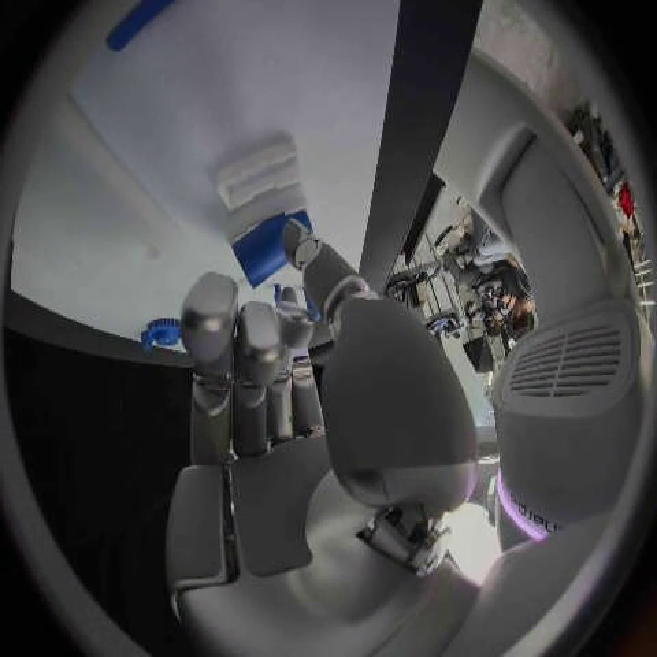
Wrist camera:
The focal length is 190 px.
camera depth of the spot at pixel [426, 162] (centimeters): 13.3
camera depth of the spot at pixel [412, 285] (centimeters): 128.6
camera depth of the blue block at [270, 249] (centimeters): 13.1
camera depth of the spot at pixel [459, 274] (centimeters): 206.1
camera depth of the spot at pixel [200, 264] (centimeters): 16.0
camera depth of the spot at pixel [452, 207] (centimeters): 152.7
